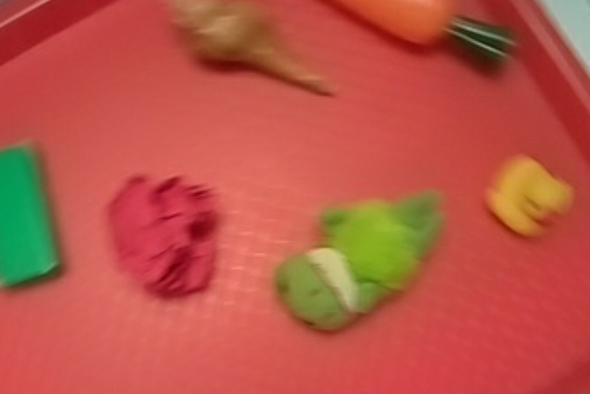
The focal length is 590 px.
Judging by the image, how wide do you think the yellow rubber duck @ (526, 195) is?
~0.030 metres
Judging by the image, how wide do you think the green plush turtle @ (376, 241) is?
~0.045 metres
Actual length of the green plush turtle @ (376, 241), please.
~0.067 metres
